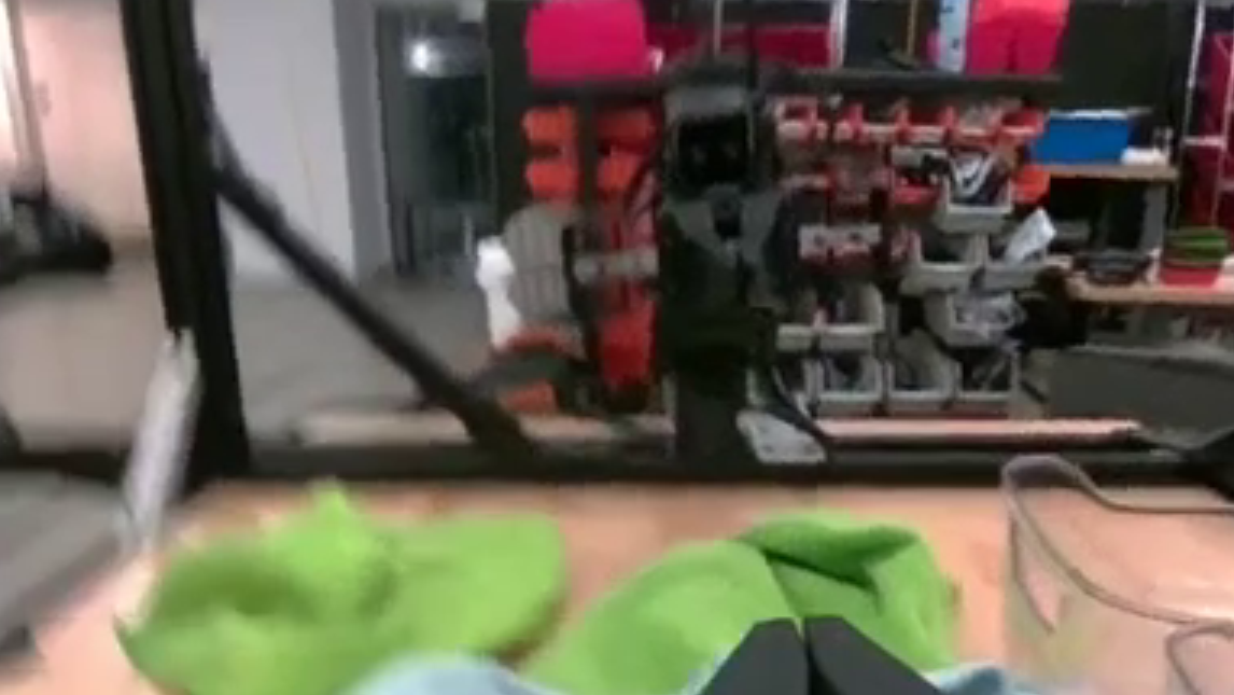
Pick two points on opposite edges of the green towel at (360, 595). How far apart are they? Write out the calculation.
Real span: about 23.3 cm
Endpoints: (150, 677), (550, 521)
Apparent span = sqrt((550 - 150)^2 + (677 - 521)^2) = 429 px
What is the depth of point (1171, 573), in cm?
61.2
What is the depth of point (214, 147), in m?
0.69
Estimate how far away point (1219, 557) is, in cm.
63.3
